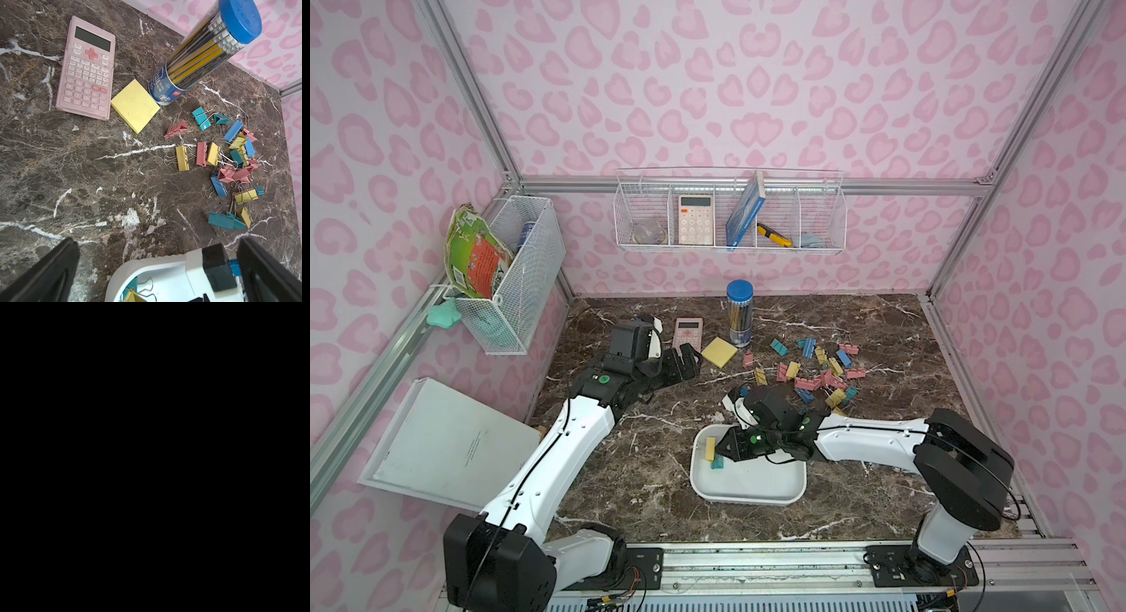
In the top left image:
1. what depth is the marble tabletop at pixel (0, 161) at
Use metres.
About 0.224 metres from the camera.
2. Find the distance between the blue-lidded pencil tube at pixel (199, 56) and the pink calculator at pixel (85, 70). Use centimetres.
roughly 18.7 centimetres
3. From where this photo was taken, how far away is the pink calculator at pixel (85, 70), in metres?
I'd say 0.287 metres.
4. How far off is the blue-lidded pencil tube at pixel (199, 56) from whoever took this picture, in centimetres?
Estimated at 25.2 centimetres.
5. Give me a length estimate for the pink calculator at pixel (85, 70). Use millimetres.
About 163 millimetres, I think.
